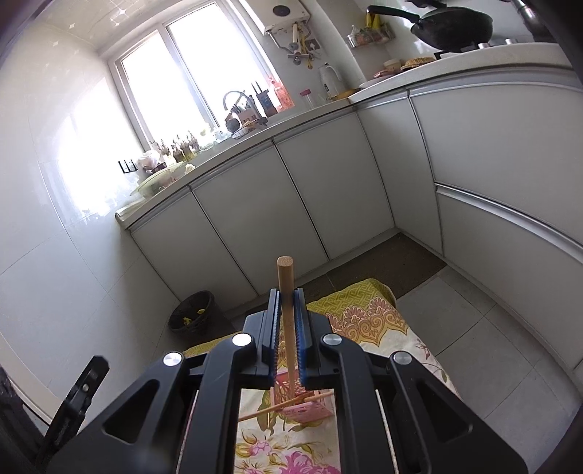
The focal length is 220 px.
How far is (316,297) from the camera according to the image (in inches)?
42.49

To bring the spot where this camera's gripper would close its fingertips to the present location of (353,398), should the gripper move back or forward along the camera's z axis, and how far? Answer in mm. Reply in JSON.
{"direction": "back", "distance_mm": 83}

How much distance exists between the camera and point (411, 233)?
3.214 ft

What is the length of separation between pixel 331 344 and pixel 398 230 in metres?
1.228

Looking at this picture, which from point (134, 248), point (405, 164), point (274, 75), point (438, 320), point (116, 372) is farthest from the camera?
point (274, 75)

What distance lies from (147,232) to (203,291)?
1.304 feet

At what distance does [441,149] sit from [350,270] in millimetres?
759

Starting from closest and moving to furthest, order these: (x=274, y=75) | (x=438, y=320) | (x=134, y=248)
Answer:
1. (x=438, y=320)
2. (x=134, y=248)
3. (x=274, y=75)

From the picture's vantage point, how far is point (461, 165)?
45.8cm

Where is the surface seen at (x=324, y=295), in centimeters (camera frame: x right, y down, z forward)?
(18.0, 26.5, 106.0)

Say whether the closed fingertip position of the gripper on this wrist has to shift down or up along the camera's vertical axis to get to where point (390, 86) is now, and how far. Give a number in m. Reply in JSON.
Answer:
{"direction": "up", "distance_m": 0.520}

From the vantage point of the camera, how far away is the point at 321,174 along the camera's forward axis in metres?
0.956

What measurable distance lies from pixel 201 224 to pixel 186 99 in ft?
3.506

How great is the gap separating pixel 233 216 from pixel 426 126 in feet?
2.725

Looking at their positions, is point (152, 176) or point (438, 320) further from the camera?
point (152, 176)

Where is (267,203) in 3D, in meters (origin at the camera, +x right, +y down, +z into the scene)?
(-0.087, -0.163, 0.969)

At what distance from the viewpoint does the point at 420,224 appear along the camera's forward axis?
85.1 centimetres

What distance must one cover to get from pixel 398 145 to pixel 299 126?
1.354 ft

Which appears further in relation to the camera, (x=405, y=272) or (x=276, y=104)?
(x=276, y=104)

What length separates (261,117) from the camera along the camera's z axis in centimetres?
119.6

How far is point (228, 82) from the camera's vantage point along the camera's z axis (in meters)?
1.269

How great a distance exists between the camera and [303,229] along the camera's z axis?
1042 millimetres

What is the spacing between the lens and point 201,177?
88.1 centimetres

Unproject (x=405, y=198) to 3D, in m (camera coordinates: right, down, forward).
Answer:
(0.518, -0.188, 0.877)

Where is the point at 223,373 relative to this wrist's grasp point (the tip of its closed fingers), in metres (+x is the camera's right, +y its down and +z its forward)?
(-0.020, 0.002, -0.074)

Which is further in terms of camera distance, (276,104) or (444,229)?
(276,104)

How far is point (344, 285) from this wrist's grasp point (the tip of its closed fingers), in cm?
97.9
